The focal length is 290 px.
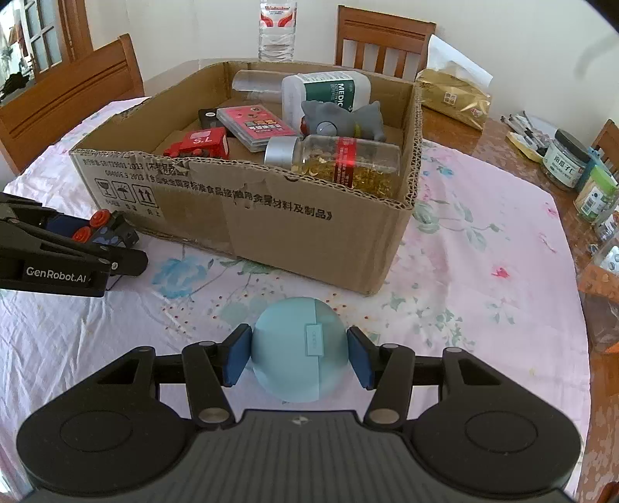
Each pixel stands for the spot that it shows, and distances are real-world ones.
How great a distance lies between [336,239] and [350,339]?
2.00 inches

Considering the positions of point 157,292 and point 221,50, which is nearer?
point 157,292

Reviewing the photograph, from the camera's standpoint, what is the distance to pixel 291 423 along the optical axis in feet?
0.18

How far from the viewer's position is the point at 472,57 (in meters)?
0.77

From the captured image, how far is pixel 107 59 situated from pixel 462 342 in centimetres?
78.7

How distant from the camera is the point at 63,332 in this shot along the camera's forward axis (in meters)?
0.15

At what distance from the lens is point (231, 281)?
7.34 inches

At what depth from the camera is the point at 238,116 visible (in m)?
0.26

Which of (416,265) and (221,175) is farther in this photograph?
(416,265)

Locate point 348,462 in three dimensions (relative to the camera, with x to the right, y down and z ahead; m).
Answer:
(0.008, 0.035, 0.043)

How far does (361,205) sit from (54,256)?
142mm

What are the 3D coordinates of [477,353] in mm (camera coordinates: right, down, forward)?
(115, 57, 156)

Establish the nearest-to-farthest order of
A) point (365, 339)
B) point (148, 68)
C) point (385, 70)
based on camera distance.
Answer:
1. point (365, 339)
2. point (385, 70)
3. point (148, 68)

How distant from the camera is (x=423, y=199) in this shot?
243mm

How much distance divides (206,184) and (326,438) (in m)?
0.13

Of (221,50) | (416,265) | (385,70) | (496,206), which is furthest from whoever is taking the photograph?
(221,50)

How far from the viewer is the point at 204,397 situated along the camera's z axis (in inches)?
2.48

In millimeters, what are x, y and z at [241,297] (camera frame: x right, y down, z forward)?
(-37, 20, 179)

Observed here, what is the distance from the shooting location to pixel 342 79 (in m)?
0.23

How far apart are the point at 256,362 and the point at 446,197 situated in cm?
22.7

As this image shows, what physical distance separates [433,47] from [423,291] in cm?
41.7

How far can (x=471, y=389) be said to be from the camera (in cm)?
6.0

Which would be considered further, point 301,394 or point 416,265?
point 416,265
